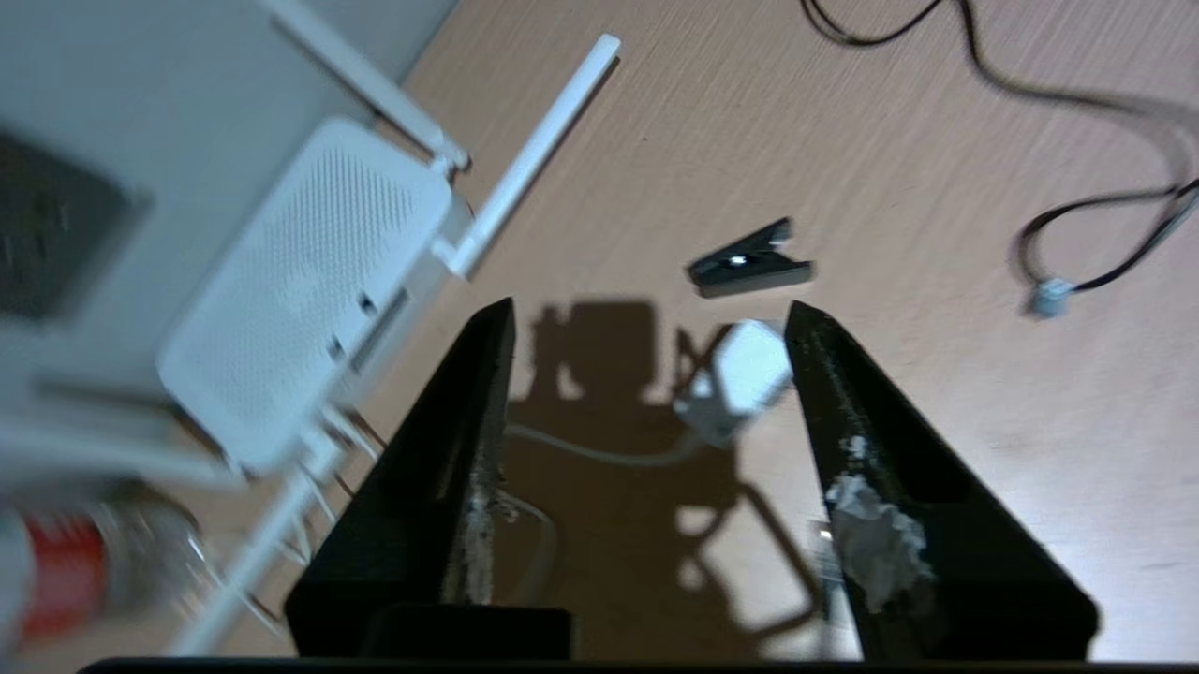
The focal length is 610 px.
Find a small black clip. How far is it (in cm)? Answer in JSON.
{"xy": [743, 268], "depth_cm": 32.1}
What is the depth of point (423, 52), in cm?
43.7
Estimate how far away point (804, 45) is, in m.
0.354
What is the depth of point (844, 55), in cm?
34.5
